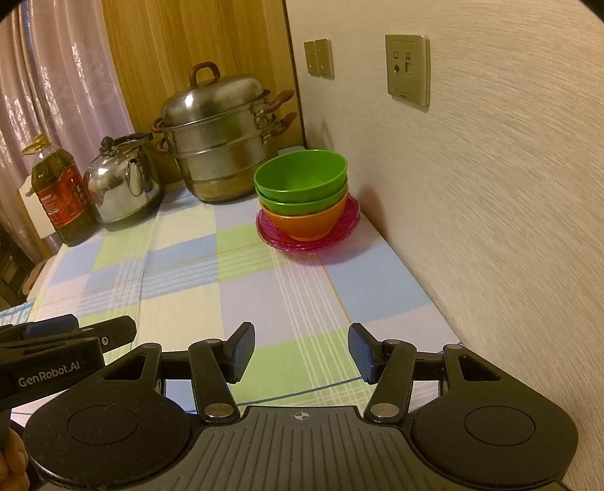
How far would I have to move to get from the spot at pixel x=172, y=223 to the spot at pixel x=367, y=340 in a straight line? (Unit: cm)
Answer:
about 63.4cm
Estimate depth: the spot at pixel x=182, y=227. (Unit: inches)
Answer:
about 24.1in
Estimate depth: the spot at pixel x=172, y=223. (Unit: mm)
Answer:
about 633mm
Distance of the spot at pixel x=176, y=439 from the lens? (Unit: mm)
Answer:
about 45mm
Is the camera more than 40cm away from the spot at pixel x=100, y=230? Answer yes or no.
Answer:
yes
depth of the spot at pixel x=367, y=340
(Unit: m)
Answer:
about 0.103m
